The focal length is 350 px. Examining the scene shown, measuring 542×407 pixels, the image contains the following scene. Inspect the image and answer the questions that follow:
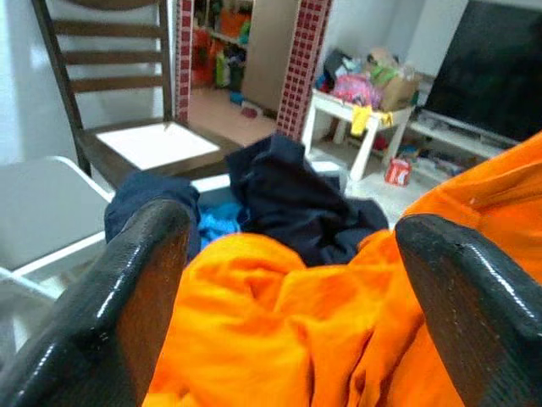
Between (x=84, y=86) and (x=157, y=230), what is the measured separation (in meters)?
1.143

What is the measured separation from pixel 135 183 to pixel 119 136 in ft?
2.352

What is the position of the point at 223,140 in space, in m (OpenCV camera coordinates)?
(-0.170, -0.217, 1.147)

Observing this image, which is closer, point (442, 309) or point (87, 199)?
point (442, 309)

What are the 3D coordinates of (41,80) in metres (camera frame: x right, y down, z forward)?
(-0.681, -0.364, 1.003)

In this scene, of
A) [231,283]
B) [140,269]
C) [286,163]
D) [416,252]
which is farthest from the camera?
[286,163]

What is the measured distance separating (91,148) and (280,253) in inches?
32.28

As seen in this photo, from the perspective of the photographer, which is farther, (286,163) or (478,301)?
(286,163)

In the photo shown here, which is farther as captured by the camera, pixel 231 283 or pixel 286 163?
pixel 286 163

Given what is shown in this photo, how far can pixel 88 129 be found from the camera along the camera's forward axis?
3.455 feet

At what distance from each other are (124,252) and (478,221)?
191mm

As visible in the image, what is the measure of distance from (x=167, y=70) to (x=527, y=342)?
1318 millimetres

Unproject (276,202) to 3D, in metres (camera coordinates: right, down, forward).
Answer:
(0.001, -0.004, 0.431)

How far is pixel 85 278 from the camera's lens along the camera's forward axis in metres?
0.063

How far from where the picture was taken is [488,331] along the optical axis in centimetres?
6.5

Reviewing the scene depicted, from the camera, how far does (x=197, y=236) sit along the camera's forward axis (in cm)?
38.5

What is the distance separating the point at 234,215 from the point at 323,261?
0.144 metres

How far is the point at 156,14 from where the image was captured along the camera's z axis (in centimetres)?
115.0

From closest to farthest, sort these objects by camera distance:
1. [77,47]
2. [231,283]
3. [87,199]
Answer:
[231,283], [87,199], [77,47]

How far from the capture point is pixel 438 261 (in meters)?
0.081

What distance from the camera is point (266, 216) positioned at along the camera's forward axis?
0.439 meters

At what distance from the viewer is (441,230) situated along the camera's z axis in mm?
86

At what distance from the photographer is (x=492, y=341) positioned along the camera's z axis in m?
0.064
